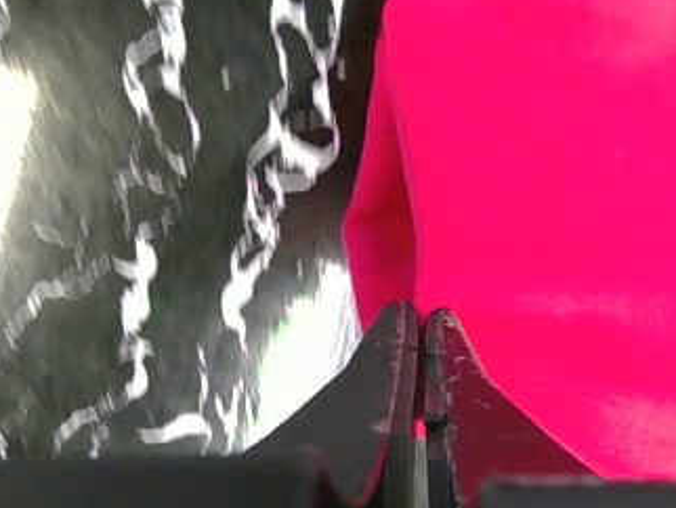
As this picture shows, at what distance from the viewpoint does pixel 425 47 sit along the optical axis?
0.278 m

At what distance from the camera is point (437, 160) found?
0.272 metres

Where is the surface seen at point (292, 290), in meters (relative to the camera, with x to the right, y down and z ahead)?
(-0.015, 0.013, 0.297)

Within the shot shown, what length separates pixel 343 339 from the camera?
30.4 cm

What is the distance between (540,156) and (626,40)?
0.059m

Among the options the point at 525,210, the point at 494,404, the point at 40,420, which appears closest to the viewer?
the point at 494,404

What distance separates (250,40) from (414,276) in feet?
0.320

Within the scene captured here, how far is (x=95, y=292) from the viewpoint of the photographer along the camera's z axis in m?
0.286

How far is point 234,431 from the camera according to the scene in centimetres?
30.1

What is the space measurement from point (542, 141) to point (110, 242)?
150 millimetres

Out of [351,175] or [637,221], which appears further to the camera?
[351,175]

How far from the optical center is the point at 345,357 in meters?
0.120

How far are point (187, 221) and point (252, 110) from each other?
0.145 ft

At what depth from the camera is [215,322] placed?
294 millimetres

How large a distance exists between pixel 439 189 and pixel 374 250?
0.106 feet

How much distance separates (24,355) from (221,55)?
120 millimetres

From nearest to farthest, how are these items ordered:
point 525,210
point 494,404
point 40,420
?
point 494,404, point 525,210, point 40,420

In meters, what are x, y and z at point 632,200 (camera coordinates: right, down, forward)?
(0.102, -0.019, 0.274)

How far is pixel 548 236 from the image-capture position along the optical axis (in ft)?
0.876

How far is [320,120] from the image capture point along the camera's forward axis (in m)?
0.289

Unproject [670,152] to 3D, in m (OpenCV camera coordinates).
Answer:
(0.120, -0.037, 0.282)

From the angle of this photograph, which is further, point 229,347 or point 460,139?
point 229,347

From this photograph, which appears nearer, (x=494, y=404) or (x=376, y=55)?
(x=494, y=404)
